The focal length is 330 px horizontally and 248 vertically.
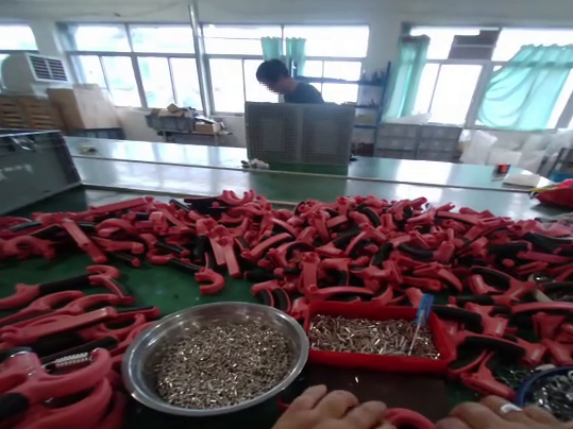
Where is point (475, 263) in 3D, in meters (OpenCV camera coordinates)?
(0.360, 0.122, 0.581)

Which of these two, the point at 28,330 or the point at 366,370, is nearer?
the point at 366,370

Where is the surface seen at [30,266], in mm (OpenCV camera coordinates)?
(-459, 131, 635)

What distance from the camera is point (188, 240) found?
712 millimetres

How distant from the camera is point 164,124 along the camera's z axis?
6882 mm

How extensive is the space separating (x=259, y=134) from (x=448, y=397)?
1.899 metres

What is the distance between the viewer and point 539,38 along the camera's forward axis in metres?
4.667

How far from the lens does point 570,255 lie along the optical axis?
1.800 ft

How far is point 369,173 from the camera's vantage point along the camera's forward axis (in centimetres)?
572.5

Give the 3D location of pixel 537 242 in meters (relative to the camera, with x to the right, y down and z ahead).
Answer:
(0.482, 0.069, 0.584)

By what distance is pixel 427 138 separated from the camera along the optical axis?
4972 millimetres

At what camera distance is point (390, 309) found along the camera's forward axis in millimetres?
432

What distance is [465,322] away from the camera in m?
0.416

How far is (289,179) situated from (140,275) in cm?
109.6

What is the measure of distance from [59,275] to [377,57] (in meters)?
5.674

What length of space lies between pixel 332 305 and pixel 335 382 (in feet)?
0.471

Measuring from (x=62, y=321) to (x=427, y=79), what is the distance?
639.4 centimetres

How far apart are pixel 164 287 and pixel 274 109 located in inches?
65.96

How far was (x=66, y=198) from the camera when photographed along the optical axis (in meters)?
1.217
